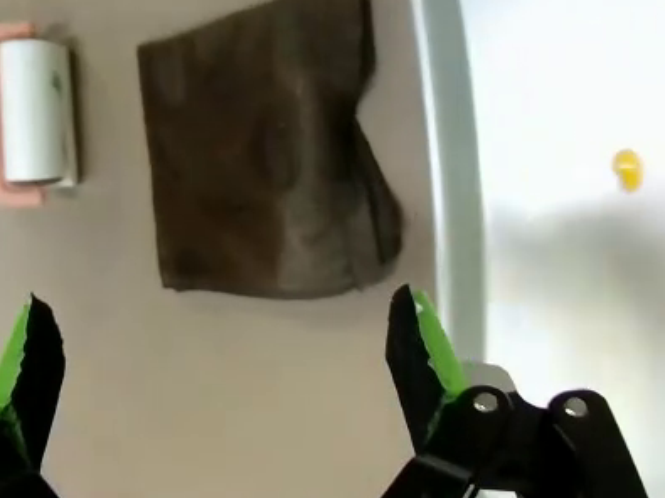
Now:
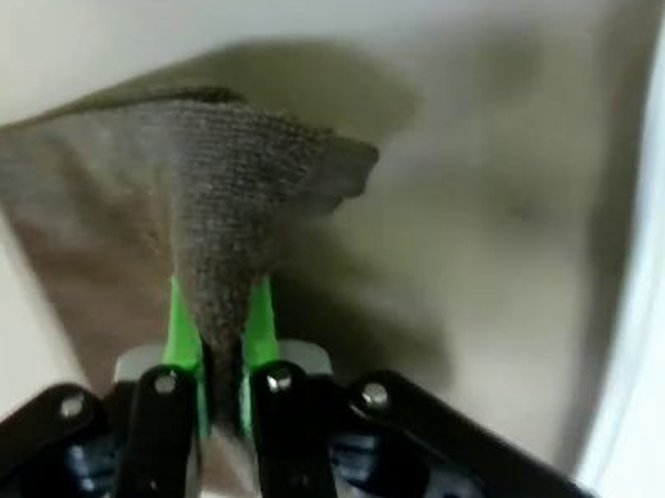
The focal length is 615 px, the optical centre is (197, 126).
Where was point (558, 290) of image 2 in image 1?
[420, 87]
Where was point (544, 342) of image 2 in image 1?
[421, 127]
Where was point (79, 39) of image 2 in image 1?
out of view
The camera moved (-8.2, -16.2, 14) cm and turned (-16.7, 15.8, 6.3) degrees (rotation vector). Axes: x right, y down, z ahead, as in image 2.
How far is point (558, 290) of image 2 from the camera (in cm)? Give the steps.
In image 1: (420, 87)
Lens distortion: too large to triangulate
Estimated depth ≈ 15.3 cm
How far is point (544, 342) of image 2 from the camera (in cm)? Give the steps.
In image 1: (421, 127)
Lens distortion: too large to triangulate
Estimated depth ≈ 16.0 cm
